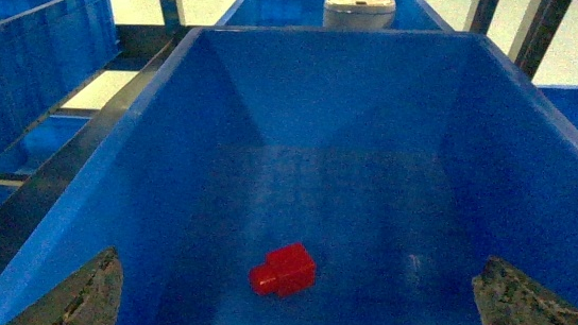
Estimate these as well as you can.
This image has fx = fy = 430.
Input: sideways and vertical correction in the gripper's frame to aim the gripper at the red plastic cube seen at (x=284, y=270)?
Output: Move the gripper 0.8cm to the right and 21.0cm down.
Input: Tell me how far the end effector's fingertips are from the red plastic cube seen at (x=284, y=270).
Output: It measures 30.2cm.
